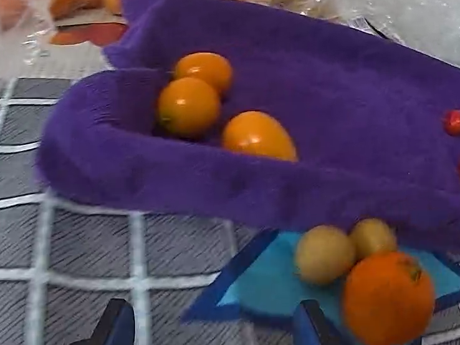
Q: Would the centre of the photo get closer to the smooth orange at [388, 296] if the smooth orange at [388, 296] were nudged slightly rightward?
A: no
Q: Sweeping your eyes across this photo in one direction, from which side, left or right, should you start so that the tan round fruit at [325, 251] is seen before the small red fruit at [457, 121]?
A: left
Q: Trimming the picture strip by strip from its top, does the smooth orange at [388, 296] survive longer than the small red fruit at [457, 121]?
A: yes
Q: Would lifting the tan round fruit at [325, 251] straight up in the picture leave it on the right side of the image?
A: yes
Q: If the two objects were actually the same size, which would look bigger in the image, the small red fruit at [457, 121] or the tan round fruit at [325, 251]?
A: the tan round fruit
